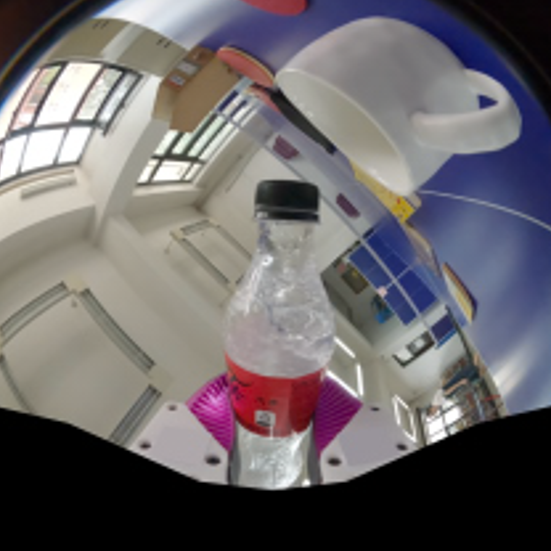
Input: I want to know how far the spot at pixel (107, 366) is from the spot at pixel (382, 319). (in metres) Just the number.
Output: 8.494
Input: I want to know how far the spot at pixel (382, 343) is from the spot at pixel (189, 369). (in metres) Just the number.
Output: 6.731
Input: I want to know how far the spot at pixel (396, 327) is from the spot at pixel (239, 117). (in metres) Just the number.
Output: 8.070
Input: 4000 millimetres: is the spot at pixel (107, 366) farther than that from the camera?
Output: no
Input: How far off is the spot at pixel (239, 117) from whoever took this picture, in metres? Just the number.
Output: 4.506
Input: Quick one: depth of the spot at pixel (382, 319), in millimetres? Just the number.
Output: 7971
